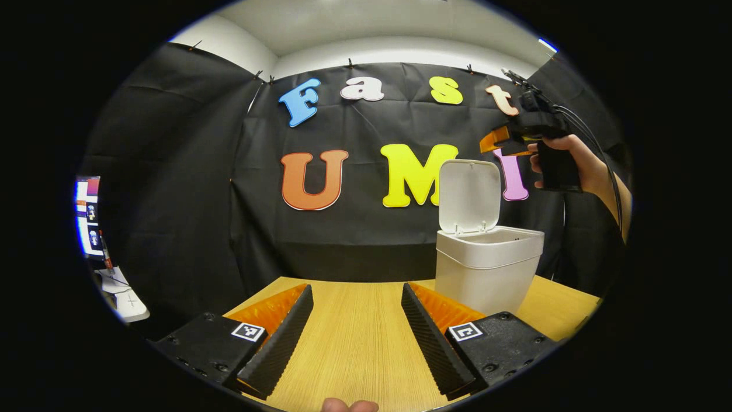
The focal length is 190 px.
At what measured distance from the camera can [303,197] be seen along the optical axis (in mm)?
752

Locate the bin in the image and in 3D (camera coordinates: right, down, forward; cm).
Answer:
(486, 270), at (18.6, 11.1, 22.8)

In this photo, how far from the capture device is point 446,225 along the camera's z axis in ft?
1.400

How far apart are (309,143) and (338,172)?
217mm

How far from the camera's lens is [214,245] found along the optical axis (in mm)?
571

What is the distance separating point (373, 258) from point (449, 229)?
0.374 m

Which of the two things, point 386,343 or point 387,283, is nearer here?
point 386,343

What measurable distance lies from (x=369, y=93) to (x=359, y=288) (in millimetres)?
980

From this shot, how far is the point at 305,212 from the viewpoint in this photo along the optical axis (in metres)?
0.738

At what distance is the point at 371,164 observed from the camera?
2.477 ft

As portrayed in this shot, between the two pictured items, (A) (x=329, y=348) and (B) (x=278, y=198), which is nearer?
(A) (x=329, y=348)

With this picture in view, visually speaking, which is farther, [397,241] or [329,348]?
[397,241]

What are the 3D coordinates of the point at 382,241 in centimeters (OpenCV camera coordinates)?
(6.5, 15.6, 72.0)

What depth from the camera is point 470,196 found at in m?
0.417

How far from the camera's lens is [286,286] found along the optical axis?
60.1 centimetres

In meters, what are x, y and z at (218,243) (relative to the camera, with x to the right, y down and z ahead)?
(-0.626, 0.180, 0.594)

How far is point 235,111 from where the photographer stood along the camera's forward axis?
64.8 centimetres

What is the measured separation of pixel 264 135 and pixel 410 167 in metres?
0.709
